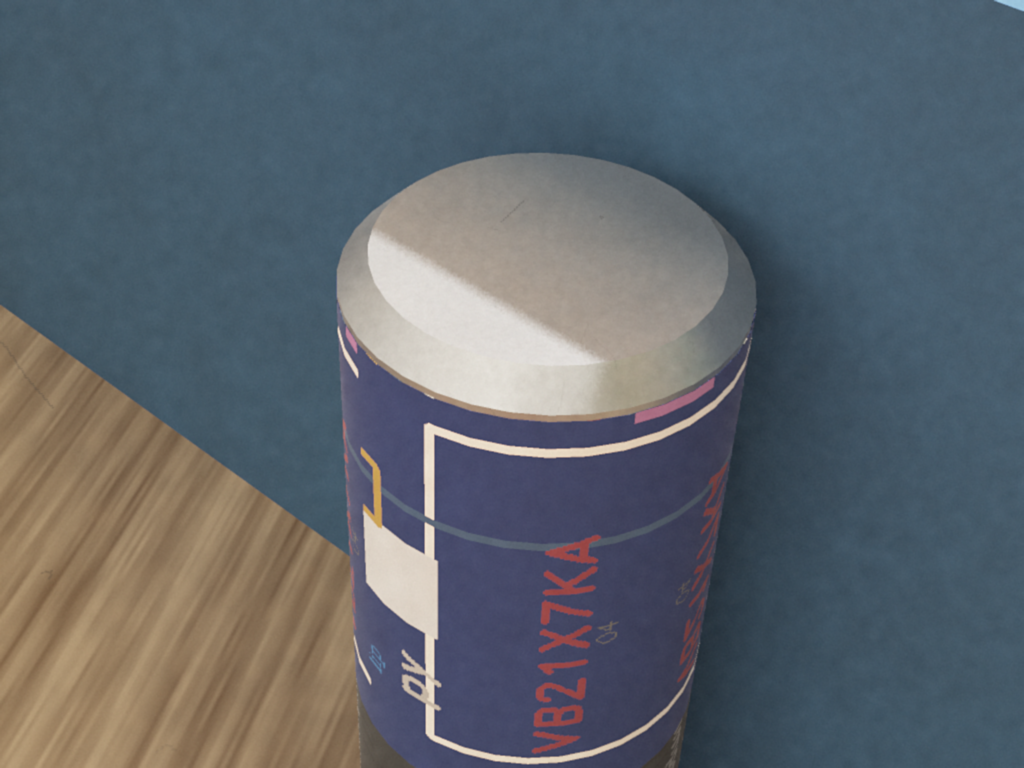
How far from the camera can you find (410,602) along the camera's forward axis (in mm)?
206

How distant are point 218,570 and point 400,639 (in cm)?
12.7

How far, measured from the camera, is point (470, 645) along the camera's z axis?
8.08 inches

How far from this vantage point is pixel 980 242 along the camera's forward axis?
18.8 centimetres

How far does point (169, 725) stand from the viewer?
11.83 inches

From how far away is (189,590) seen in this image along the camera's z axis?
327 mm

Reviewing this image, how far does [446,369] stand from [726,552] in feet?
0.282

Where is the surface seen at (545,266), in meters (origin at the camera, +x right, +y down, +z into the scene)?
(0.004, -0.014, 0.192)

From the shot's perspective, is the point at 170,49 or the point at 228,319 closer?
the point at 170,49

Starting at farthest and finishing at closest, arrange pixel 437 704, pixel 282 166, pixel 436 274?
pixel 282 166 > pixel 437 704 > pixel 436 274

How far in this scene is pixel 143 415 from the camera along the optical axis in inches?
14.47

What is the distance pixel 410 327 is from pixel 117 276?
18.1 cm

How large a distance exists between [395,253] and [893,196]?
0.062 m

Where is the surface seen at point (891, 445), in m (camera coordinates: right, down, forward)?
(0.052, 0.008, 0.213)

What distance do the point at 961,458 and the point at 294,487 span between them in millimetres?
170

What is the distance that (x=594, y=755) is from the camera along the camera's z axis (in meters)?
0.221

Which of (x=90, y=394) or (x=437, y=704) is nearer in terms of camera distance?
(x=437, y=704)

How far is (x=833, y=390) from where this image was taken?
0.216 meters

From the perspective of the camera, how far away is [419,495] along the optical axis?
192 mm

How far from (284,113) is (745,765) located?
140 millimetres

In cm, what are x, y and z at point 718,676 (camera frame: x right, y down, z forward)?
(3.5, 5.0, 26.6)

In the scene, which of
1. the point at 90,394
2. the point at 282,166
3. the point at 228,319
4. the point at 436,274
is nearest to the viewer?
the point at 436,274

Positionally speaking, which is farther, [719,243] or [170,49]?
[170,49]
